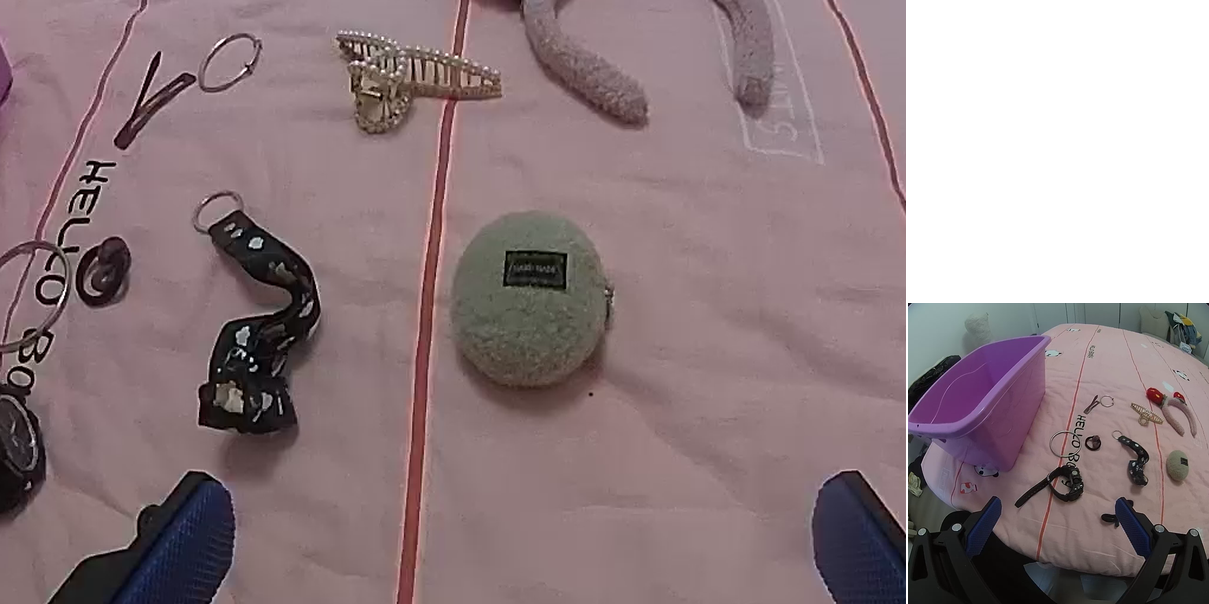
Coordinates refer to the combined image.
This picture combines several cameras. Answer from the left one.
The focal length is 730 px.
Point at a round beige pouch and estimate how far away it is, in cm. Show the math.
Position in the image: (533, 313)
Edge pixels: (531, 211), (531, 390)
Size in the image = 390 - 211 = 179 px
Physical size: about 7.4 cm
Distance from the camera = focal length * physical size / size in the image = 730 * 7.4 / 179 = 30.2 cm
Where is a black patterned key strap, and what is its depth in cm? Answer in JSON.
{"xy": [261, 337], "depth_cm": 30.3}
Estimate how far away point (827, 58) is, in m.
0.411
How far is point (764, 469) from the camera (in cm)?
28.4
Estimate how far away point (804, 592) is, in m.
0.254
